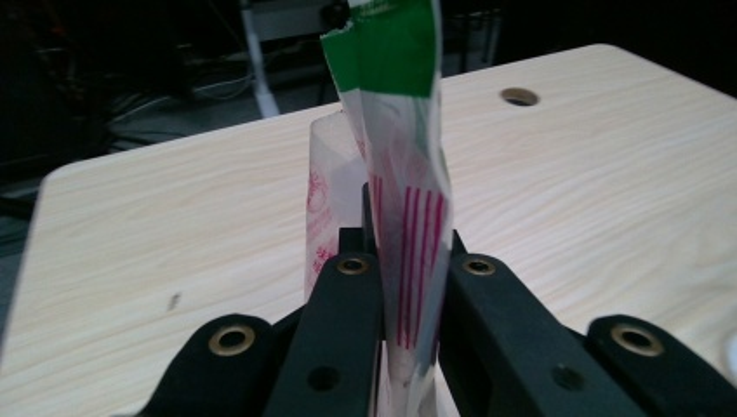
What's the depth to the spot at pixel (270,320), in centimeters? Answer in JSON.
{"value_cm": 26.6}
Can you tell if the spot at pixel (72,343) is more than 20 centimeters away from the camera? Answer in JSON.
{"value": true}
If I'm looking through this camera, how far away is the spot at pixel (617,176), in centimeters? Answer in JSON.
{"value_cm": 37.8}
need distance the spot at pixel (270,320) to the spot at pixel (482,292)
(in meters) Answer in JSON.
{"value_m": 0.227}
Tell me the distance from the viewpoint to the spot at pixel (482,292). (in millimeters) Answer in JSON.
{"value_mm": 68}
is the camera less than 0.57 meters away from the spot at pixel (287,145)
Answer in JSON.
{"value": true}
